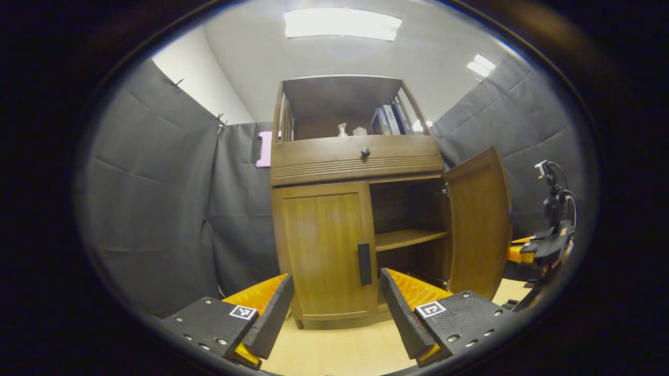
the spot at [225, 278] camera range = 0.627 meters.
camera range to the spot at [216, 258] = 0.649 meters.
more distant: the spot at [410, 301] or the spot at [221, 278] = The spot at [221, 278].
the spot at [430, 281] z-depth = 0.475 meters.
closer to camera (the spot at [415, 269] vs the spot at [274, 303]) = The spot at [274, 303].
